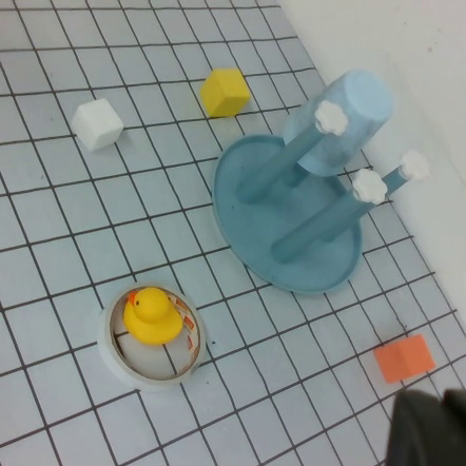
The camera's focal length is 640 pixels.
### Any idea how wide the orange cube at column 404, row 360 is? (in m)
0.052m

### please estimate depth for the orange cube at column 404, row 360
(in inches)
24.9in

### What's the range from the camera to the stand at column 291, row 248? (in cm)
62.2cm

